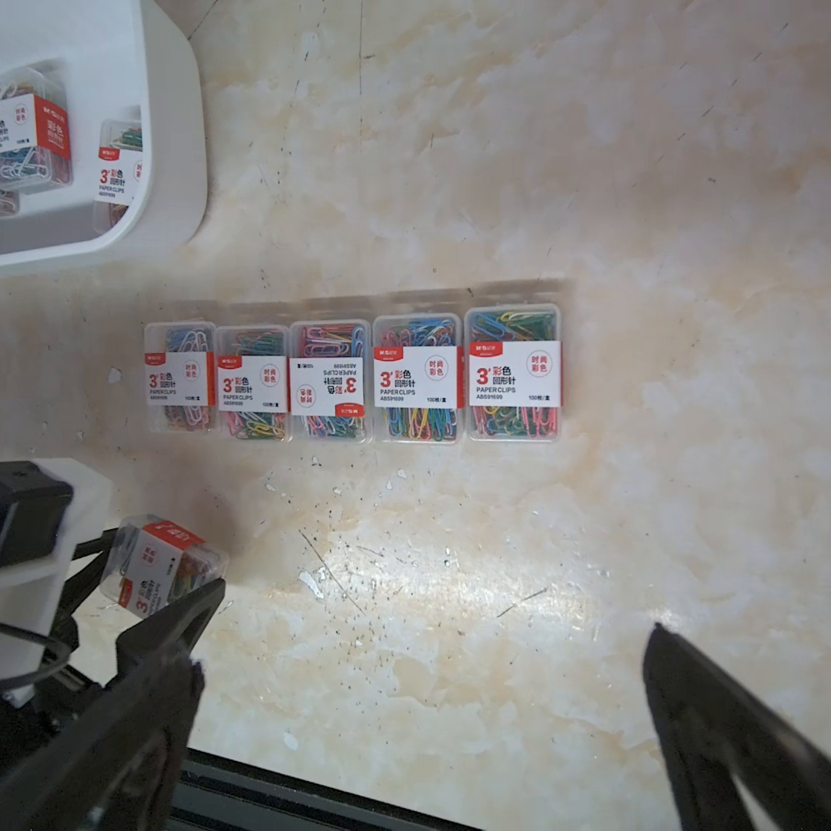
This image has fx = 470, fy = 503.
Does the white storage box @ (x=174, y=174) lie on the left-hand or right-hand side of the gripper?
Left
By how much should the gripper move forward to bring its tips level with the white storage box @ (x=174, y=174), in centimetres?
23.8 cm
